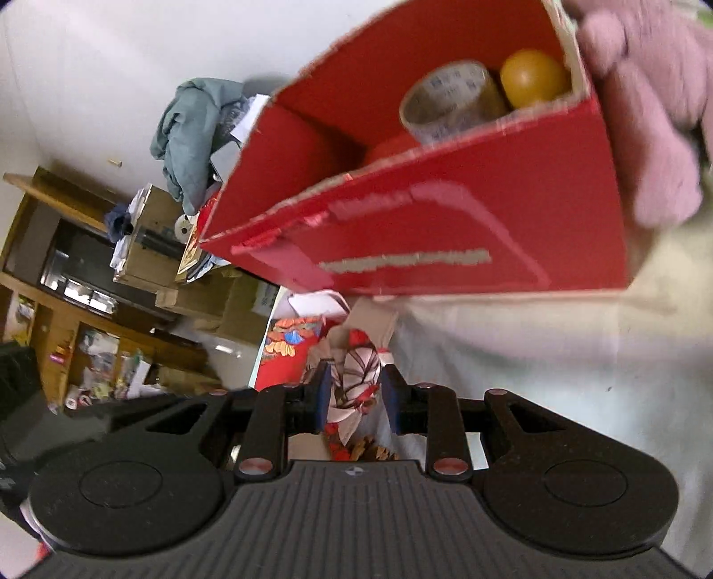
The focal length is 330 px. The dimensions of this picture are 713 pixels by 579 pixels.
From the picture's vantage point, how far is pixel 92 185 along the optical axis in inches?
65.08

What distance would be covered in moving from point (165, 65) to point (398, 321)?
3.318 ft

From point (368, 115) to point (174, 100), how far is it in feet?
1.920

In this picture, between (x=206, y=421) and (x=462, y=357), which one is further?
(x=462, y=357)

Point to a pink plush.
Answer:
(646, 111)

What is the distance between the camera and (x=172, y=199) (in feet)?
3.629

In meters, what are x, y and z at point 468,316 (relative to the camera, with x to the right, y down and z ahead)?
(0.071, 0.018, 0.203)

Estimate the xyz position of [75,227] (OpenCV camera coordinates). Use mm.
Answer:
(-3170, -680, 2688)

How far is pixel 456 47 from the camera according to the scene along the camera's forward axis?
0.200 metres

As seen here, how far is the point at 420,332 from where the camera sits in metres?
0.226

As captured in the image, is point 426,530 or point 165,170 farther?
point 165,170

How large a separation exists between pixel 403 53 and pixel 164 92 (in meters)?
0.996

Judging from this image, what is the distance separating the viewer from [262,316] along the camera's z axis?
1.415 m

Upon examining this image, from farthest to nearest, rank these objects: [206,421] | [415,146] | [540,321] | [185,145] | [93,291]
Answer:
[93,291]
[185,145]
[415,146]
[540,321]
[206,421]

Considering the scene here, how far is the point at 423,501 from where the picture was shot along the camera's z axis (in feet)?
0.153

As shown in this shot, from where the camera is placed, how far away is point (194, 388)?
2.087m

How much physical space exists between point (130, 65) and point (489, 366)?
47.07 inches

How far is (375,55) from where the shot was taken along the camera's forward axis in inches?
9.00
